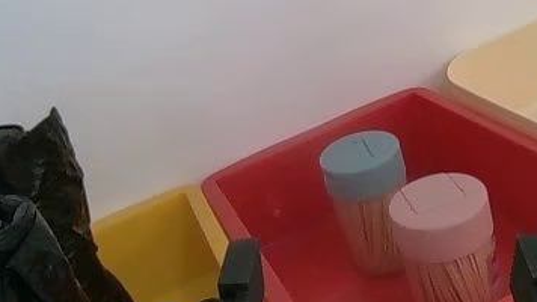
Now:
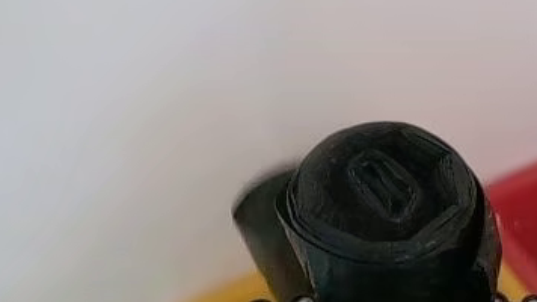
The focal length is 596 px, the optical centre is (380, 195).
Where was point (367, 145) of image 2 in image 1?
moved
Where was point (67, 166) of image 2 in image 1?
out of view
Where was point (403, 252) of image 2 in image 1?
moved
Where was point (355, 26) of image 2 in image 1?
[76, 75]
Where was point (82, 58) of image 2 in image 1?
out of view
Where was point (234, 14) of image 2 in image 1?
out of view
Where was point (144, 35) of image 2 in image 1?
out of view
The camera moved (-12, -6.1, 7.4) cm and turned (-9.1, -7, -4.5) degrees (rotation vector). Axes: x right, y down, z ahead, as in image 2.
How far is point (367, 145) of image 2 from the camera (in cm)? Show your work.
Match in image 1: it moved, so can't triangulate
Depth ~ 13.4 cm
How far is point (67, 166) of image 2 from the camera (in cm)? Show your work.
Match in image 1: out of view, so can't triangulate
Depth ~ 26.1 cm
